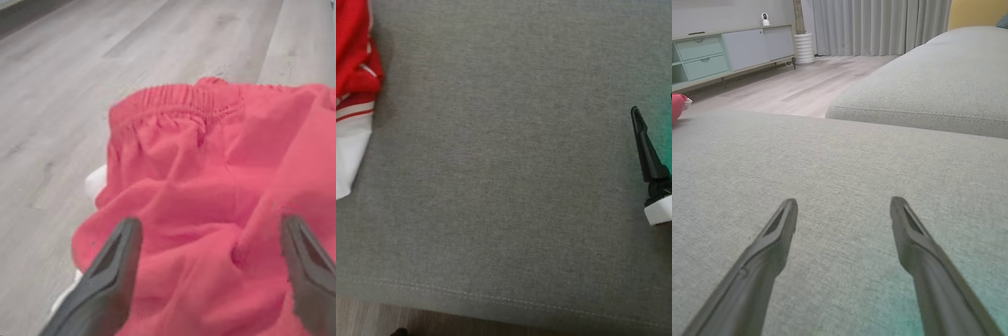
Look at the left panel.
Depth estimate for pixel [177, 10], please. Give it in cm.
208.1
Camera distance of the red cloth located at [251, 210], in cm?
12.1
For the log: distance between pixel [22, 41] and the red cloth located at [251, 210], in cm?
216.4
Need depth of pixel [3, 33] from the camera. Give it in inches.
86.8
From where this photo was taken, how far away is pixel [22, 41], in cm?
201.0
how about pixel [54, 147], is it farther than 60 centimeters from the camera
yes
